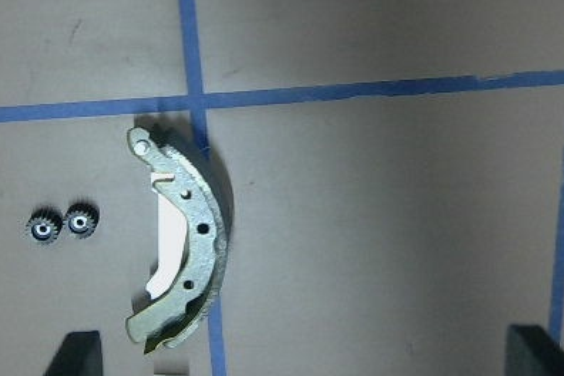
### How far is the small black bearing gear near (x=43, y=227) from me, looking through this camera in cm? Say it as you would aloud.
forty-six centimetres

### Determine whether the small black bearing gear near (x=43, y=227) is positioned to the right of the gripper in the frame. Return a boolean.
false

